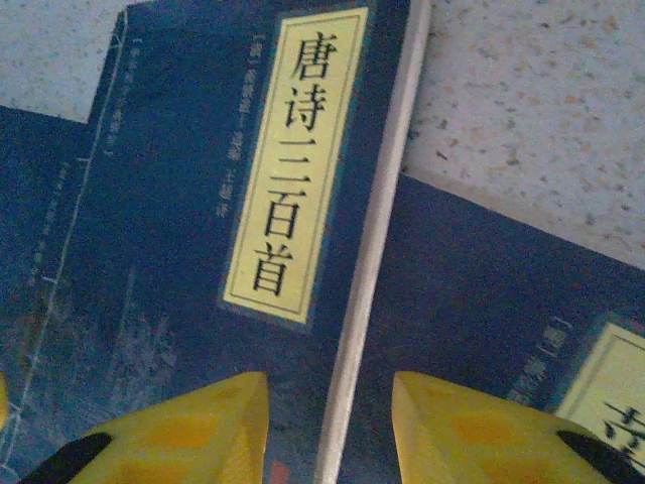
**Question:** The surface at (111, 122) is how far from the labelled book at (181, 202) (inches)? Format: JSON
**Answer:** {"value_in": 2.1}

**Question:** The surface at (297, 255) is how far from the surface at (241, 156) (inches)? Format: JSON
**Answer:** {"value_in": 1.5}

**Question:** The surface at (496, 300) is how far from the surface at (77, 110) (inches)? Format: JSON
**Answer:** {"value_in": 8.0}

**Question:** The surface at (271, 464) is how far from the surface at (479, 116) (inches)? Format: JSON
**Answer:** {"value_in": 4.7}

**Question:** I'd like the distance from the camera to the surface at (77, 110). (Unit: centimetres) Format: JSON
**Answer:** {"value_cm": 19.0}

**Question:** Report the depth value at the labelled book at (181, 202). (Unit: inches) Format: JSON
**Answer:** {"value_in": 5.2}

